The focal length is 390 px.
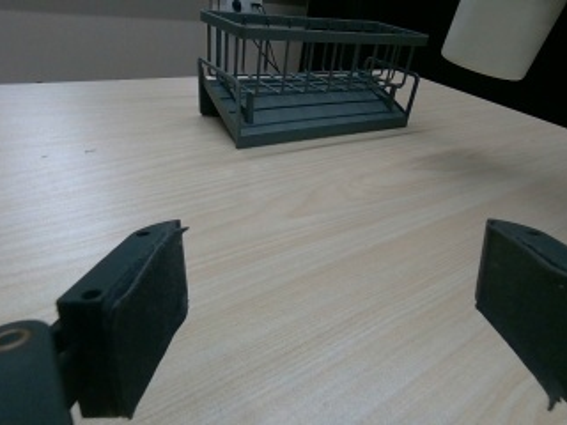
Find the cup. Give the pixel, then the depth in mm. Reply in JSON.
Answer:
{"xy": [500, 34], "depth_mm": 307}

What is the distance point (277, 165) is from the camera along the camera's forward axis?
0.347m

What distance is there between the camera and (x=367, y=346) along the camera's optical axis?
0.613 ft

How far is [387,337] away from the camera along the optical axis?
19.3cm

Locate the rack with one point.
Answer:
(316,75)

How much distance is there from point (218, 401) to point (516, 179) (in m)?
0.368

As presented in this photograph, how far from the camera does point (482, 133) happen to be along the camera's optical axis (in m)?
0.506

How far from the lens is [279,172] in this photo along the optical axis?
1.094ft

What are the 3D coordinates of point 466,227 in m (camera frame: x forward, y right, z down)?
(0.293, 0.144, 0.012)

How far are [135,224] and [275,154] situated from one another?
0.156m

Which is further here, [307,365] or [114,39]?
[114,39]

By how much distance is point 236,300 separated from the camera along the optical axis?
204 mm

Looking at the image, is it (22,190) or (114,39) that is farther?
(114,39)

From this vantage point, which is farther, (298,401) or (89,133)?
(89,133)

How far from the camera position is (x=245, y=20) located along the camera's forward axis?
412mm

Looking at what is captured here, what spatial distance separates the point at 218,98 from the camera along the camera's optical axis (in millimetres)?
384

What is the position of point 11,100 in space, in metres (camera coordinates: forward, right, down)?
(0.402, -0.276, -0.115)

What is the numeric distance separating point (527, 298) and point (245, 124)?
32.2cm

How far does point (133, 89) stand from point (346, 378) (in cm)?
43.9
